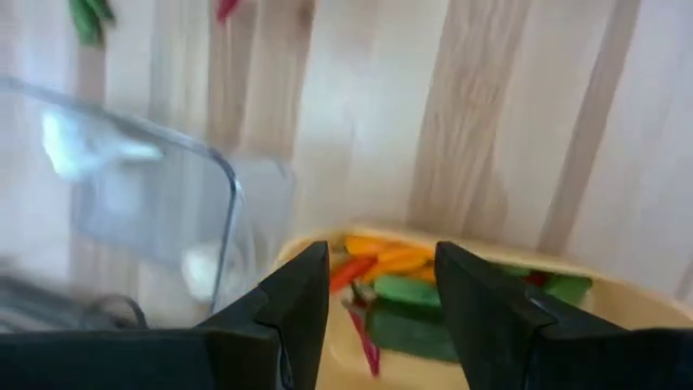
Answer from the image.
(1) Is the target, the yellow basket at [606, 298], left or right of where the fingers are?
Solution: Going by the photo, right.
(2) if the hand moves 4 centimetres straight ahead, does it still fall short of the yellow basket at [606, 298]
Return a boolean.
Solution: True
